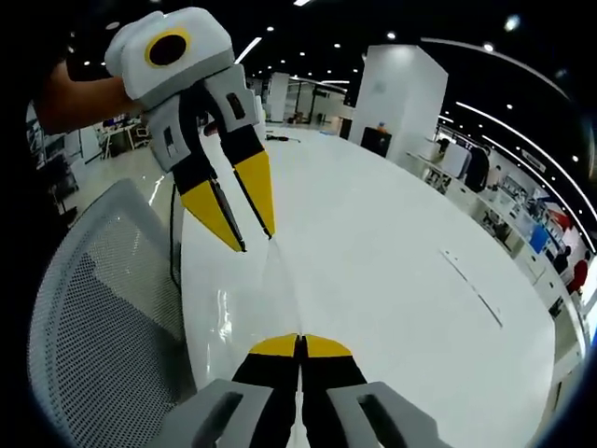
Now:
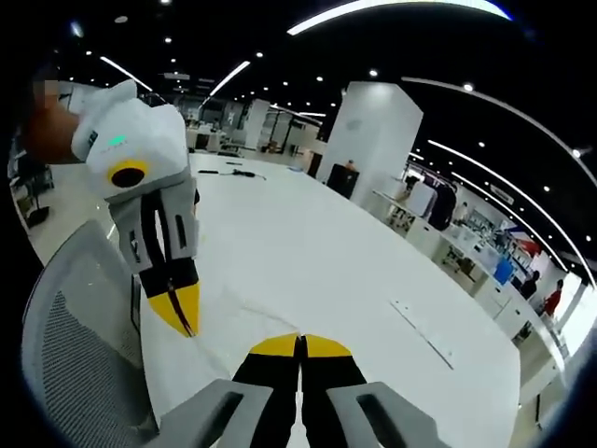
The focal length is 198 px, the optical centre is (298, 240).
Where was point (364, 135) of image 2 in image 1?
[391, 97]
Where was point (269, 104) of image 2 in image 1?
[288, 76]
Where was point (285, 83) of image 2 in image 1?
[302, 53]
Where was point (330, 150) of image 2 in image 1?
[359, 114]
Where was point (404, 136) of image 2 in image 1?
[432, 98]
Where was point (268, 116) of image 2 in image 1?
[289, 88]
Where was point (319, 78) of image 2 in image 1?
[337, 45]
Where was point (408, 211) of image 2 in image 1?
[443, 173]
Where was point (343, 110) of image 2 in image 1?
[367, 74]
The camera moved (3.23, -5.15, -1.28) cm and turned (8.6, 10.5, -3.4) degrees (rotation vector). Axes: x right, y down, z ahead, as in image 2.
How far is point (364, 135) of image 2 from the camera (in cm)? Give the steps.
Same point in image 1: (391, 97)
Lens distortion: too large to triangulate
Depth ≈ 240.5 cm
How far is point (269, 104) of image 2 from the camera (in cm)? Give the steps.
Same point in image 1: (288, 76)
Lens distortion: too large to triangulate
Depth ≈ 535.7 cm
